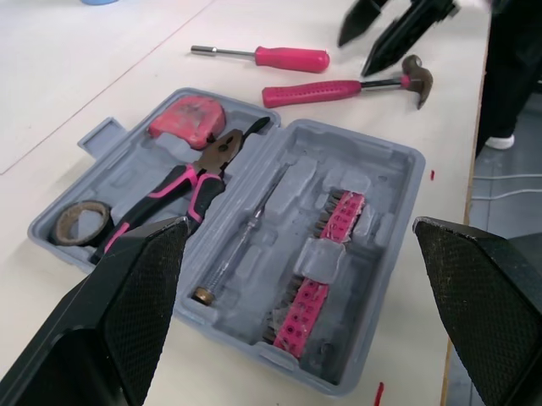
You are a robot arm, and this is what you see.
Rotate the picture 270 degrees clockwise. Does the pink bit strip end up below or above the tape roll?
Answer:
Above.
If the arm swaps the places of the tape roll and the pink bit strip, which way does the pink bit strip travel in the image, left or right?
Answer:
Left.
